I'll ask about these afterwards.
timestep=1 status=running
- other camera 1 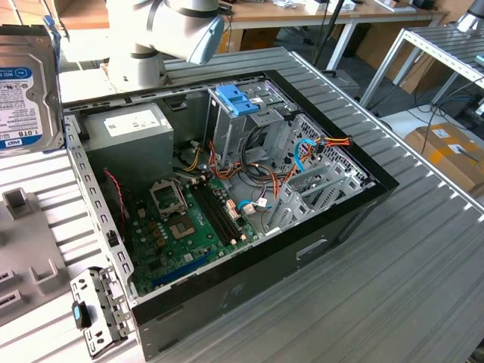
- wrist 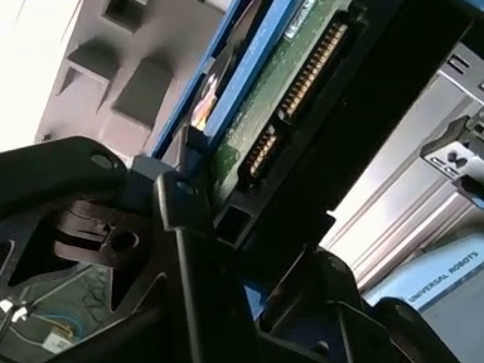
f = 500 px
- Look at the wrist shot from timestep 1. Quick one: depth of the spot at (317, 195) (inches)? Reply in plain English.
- About 4.8 inches.
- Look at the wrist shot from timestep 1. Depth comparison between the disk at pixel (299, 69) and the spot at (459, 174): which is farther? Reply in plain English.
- Looks like the spot at (459, 174).
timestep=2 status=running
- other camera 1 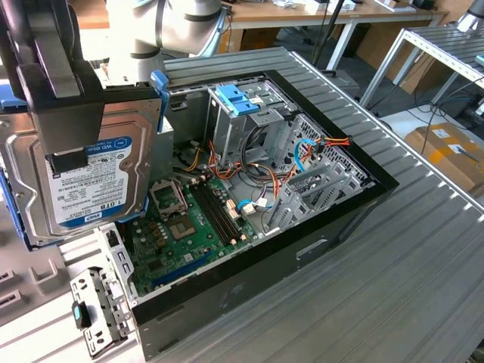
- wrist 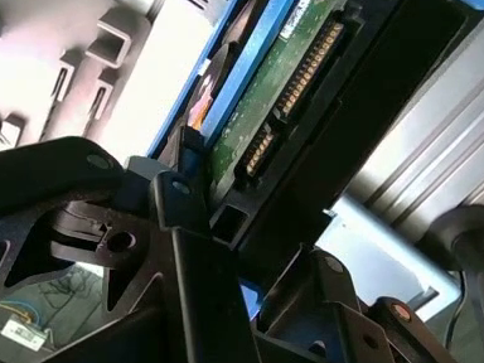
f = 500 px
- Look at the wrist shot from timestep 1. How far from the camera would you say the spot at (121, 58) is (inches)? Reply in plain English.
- That's 16.7 inches.
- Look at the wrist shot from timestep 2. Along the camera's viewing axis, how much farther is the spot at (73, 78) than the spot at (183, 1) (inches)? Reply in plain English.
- Something like 6.9 inches.
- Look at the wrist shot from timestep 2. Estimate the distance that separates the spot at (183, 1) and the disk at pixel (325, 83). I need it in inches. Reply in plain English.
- Looks like 6.8 inches.
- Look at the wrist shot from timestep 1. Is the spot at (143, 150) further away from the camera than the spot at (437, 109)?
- no
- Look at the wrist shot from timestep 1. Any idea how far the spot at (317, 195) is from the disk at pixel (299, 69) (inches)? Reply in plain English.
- My estimate is 1.2 inches.
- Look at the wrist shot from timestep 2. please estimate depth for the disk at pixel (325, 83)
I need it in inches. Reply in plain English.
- Around 4.7 inches.
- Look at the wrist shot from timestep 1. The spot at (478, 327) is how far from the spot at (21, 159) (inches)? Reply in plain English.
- ~21.9 inches
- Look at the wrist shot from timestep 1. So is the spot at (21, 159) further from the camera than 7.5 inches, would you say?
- no
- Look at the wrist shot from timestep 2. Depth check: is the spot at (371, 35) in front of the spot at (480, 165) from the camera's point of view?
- yes
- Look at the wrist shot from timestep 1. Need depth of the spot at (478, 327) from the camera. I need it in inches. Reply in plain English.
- The depth is 21.3 inches.
